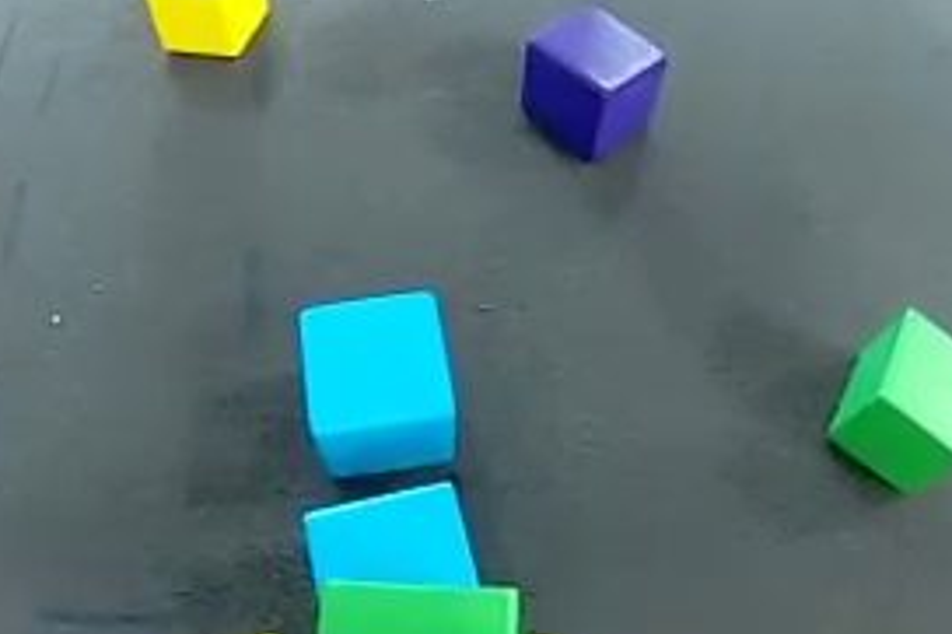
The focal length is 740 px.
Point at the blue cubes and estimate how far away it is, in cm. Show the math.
Pixel: (379, 380)
Opposite edges: (368, 300), (388, 471)
Apparent size = √((388 - 368)² + (471 - 300)²) = 172 px
Physical size ≈ 3.8 cm
Distance from the camera = focal length · physical size / apparent size = 740 · 3.8 / 172 = 16.3 cm
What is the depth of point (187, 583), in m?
0.166
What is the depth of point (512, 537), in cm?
16.8
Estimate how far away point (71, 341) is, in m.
0.196
